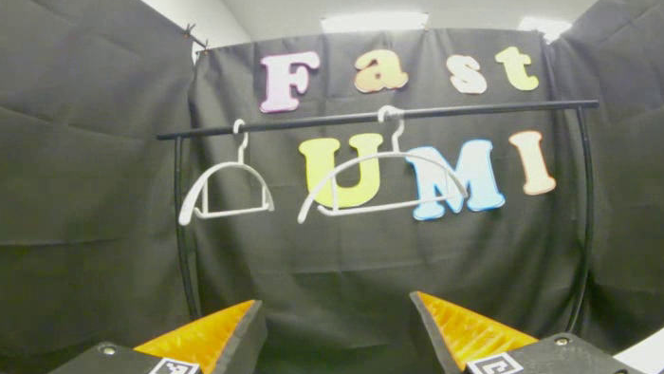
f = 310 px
The point at (230, 287) and the point at (235, 132) differ in depth, and the closer of them is the point at (235, 132).
Along the camera's viewing axis, the black rail at (382, 118) is 53.4 cm out.
distance from the point at (212, 25) to the black rail at (382, 118) is roughly 224.7 cm
Between the point at (212, 25) and the point at (113, 316), the nearer to the camera turns out to be the point at (113, 316).
